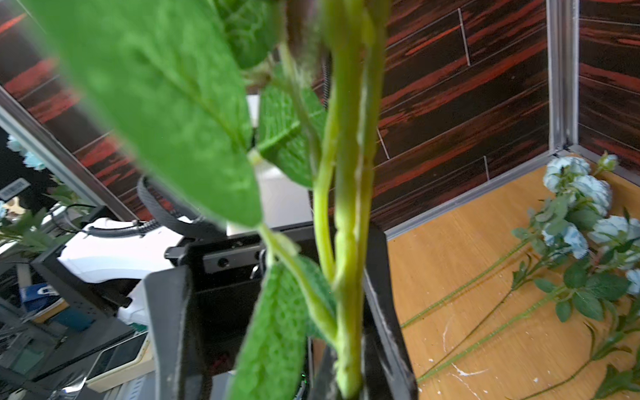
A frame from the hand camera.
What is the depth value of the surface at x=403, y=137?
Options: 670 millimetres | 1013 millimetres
670 millimetres
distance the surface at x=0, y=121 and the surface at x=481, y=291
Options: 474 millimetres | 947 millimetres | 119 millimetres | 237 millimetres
947 millimetres
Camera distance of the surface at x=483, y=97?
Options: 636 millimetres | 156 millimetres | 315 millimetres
636 millimetres
